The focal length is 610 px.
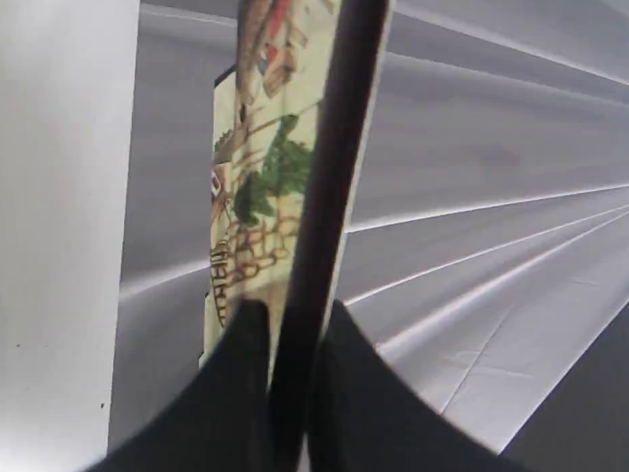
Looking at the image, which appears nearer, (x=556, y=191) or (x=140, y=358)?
(x=556, y=191)

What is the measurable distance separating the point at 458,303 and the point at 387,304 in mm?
174

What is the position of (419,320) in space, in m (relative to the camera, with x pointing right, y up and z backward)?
(0.266, -0.214, -1.586)

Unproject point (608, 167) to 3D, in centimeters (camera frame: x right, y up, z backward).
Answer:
(61.3, 14.4, -131.4)

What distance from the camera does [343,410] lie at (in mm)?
80

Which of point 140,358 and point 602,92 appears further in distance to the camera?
point 140,358

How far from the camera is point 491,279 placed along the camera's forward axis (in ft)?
4.940

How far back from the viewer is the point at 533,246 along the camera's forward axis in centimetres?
144.6

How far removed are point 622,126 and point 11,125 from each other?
4.073 feet

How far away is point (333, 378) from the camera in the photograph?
0.293 ft

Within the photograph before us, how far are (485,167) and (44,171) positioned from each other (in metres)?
1.104

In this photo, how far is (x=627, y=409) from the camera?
3483mm

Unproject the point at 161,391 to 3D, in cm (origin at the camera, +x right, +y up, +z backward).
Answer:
(-43.1, -43.7, -172.6)

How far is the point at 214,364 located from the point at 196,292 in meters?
1.452

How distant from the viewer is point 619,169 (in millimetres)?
1319

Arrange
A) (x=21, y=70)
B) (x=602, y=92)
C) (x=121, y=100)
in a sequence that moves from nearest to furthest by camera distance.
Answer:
1. (x=21, y=70)
2. (x=121, y=100)
3. (x=602, y=92)

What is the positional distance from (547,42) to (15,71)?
1.076 metres

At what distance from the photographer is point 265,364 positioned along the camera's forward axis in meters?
0.097

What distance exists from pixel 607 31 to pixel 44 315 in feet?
3.654

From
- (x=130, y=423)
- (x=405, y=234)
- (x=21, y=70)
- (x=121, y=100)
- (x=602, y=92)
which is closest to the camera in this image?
(x=21, y=70)

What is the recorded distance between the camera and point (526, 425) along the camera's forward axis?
6.245 feet

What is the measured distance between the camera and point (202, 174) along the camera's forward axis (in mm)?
1315

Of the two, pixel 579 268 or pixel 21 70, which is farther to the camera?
pixel 579 268
